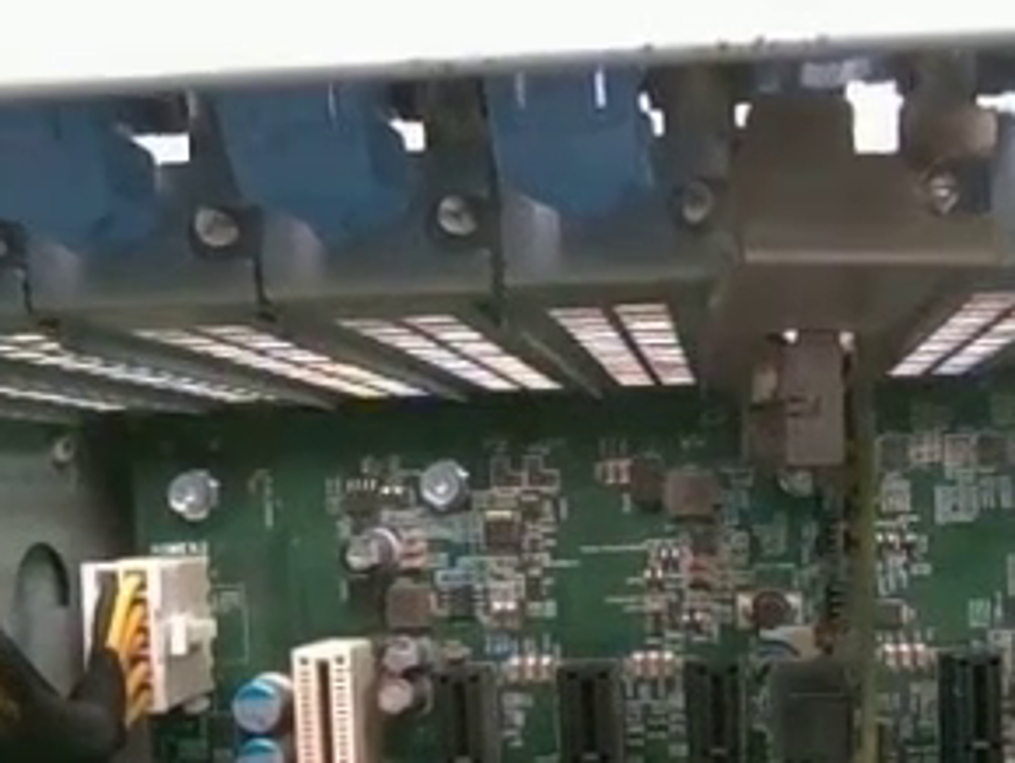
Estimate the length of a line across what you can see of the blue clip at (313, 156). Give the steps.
Real size ≈ 1.2 cm
Edge pixels: (241, 188), (389, 125)
Size in pixels = √((389 - 241)² + (188 - 125)²) = 161 px
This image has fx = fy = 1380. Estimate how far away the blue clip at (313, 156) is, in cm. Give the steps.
Depth = focal length × real size / size in pixels = 1380 × 1.2 / 161 = 10.3 cm
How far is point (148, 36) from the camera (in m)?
0.075
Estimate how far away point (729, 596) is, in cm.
22.5
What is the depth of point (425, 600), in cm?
22.5
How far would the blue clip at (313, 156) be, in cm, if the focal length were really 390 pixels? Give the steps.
Depth = focal length × real size / size in pixels = 390 × 1.2 / 161 = 2.9 cm
